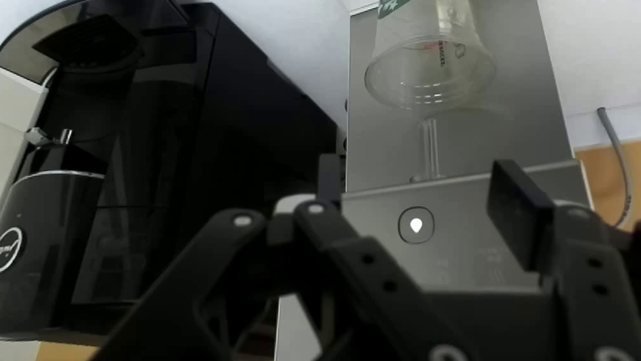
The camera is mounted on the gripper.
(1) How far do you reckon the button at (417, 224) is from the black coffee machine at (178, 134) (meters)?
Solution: 0.266
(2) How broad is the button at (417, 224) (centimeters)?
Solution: 2.0
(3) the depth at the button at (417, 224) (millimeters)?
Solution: 266
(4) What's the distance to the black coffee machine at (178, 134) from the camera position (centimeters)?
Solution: 44.2
